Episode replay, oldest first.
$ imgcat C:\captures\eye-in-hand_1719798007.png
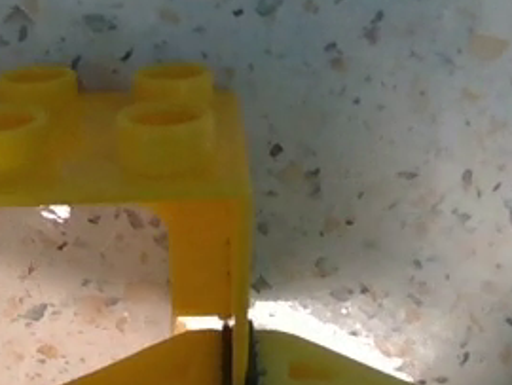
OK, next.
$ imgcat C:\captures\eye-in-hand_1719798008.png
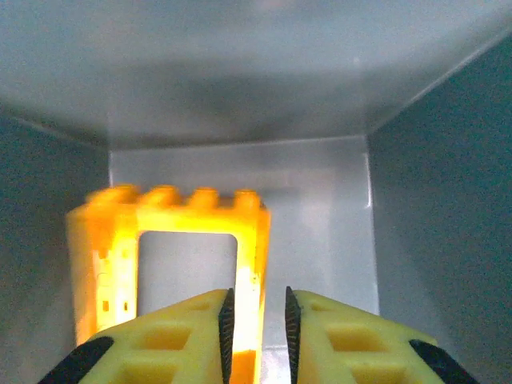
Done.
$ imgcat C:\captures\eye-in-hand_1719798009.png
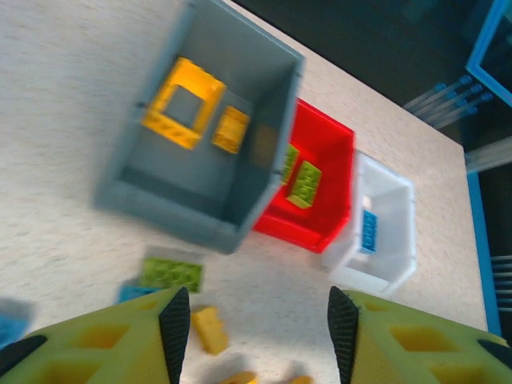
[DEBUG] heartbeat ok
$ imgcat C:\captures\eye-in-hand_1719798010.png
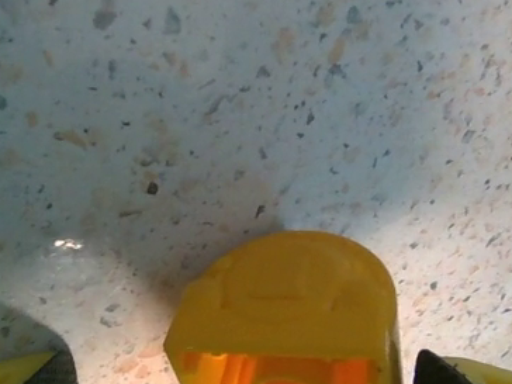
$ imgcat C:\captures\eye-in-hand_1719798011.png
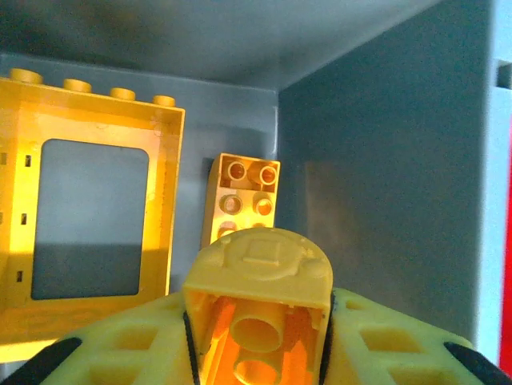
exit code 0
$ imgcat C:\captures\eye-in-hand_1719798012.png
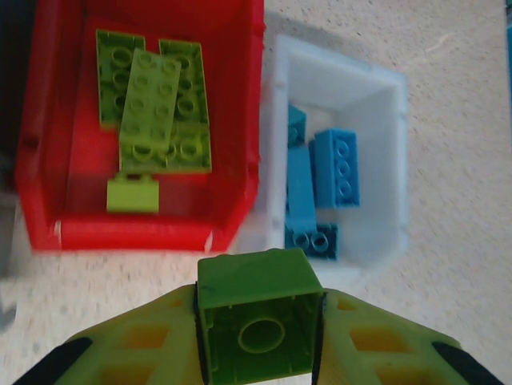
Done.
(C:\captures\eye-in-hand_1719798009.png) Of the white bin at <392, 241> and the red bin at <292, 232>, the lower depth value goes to the red bin.
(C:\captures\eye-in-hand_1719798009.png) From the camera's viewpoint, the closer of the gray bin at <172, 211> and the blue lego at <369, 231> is the gray bin.
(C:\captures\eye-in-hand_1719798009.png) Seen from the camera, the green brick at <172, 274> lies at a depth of 33.2 cm.
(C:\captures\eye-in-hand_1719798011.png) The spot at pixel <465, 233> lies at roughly 8.0 cm from the camera.
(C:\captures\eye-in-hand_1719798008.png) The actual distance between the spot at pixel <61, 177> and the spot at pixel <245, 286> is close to 8.3 cm.
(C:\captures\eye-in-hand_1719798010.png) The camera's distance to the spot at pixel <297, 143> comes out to 9.8 cm.
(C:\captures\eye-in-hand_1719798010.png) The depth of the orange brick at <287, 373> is 8.0 cm.
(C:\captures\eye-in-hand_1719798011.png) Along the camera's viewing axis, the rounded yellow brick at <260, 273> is 6.8 cm out.
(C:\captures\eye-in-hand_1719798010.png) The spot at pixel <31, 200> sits 7.7 cm from the camera.
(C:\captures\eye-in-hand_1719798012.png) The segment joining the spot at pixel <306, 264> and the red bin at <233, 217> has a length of 11.3 cm.
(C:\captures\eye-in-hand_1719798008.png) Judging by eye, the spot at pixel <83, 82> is 7.8 cm from the camera.
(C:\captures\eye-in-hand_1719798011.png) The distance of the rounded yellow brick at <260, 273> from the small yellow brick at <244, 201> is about 8.5 cm.
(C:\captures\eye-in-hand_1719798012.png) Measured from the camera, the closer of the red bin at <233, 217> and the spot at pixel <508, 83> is the red bin at <233, 217>.
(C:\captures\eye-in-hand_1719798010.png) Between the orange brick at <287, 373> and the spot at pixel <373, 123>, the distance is 5.0 cm.
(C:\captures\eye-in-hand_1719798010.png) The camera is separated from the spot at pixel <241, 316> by 7.9 cm.
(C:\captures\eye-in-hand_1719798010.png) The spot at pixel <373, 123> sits 10.5 cm from the camera.
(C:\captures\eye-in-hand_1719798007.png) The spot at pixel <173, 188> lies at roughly 6.8 cm from the camera.
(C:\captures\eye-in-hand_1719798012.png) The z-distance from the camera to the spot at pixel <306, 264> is 9.0 cm.
